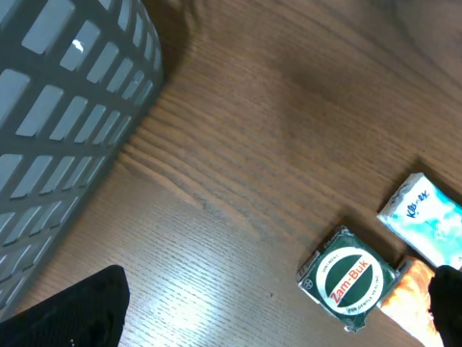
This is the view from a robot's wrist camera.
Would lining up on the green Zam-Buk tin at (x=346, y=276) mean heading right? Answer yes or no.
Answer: Yes
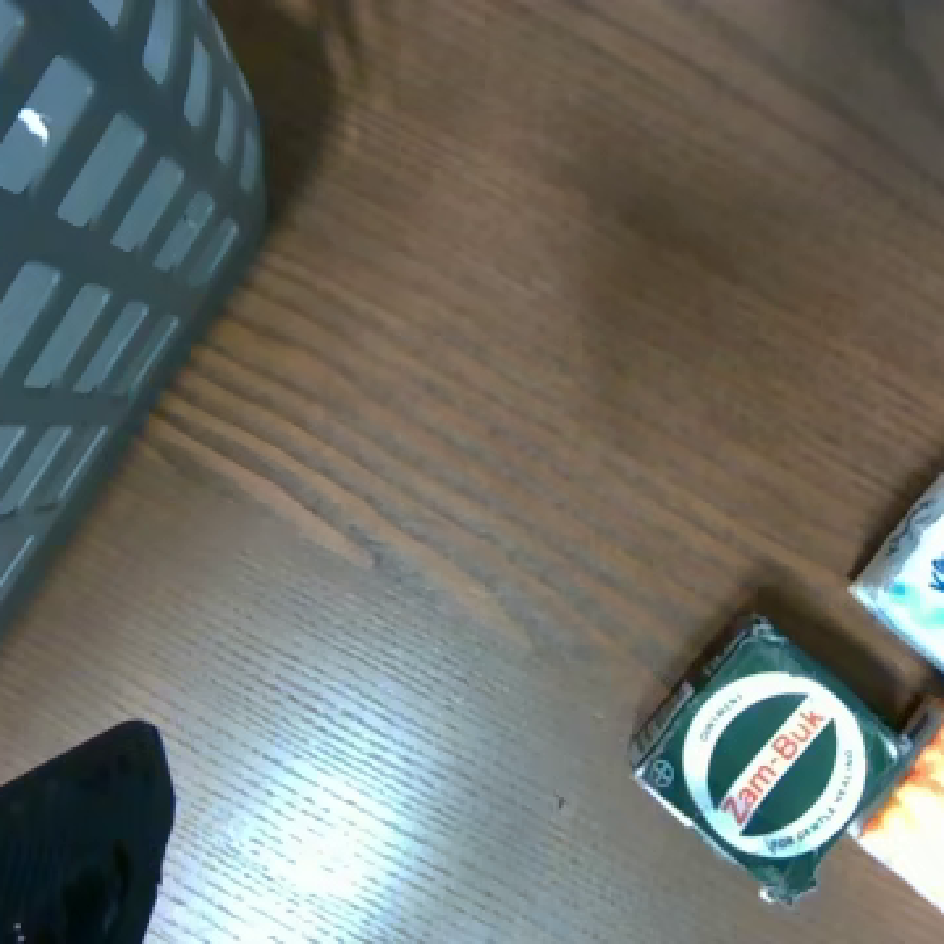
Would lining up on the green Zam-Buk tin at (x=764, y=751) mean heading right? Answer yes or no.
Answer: Yes
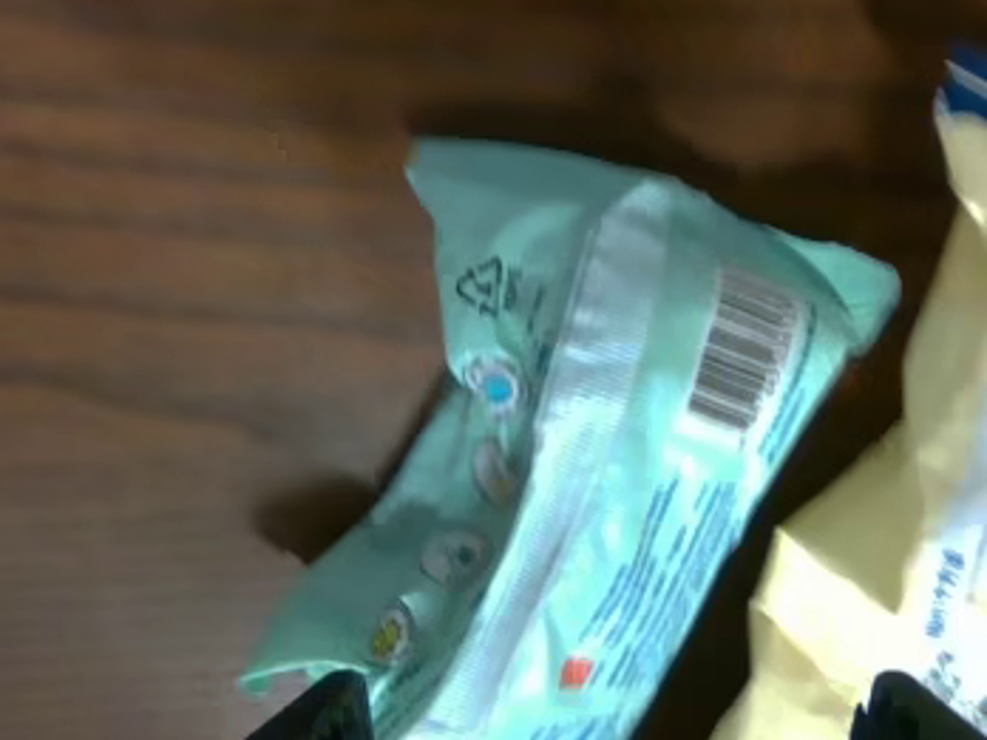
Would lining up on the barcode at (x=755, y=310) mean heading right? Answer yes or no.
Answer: Yes
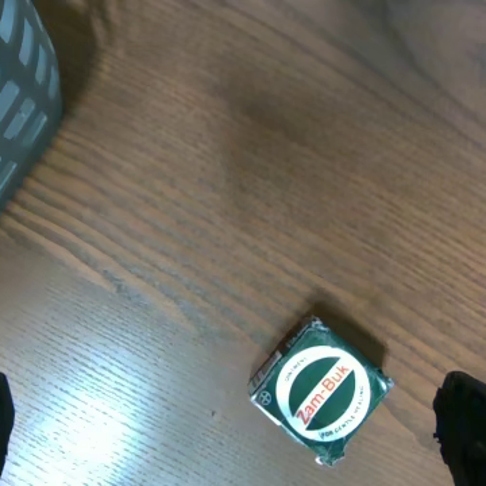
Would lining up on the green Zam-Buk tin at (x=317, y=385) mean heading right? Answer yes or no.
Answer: Yes
